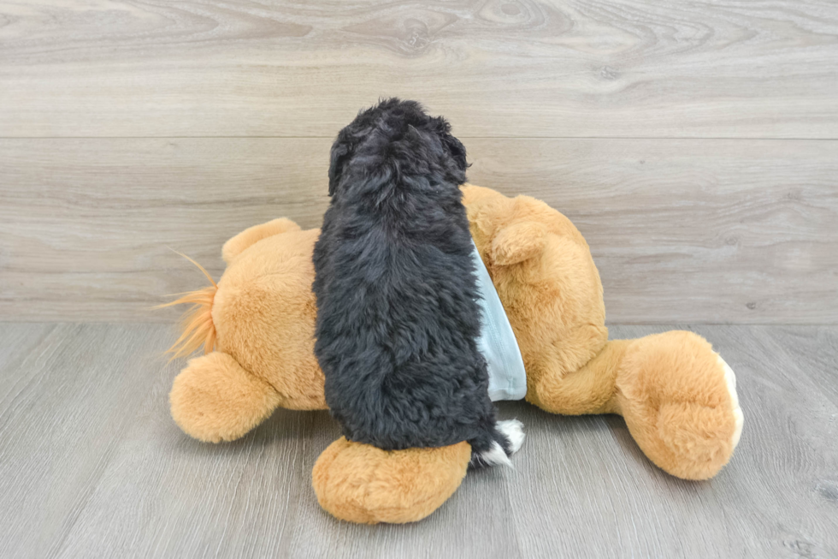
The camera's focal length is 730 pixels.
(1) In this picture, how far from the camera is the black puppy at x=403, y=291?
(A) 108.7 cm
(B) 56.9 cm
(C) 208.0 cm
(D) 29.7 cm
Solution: (B)
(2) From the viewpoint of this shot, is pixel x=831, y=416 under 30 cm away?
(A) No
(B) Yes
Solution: (A)
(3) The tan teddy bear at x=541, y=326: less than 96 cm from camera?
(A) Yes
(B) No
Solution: (A)
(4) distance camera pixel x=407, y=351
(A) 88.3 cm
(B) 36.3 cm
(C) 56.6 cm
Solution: (C)
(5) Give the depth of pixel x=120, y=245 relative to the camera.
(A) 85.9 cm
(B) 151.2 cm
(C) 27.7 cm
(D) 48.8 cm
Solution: (A)
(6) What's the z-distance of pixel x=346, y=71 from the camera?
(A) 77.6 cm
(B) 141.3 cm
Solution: (A)
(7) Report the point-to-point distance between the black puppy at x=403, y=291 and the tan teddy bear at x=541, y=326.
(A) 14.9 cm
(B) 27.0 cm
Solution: (A)
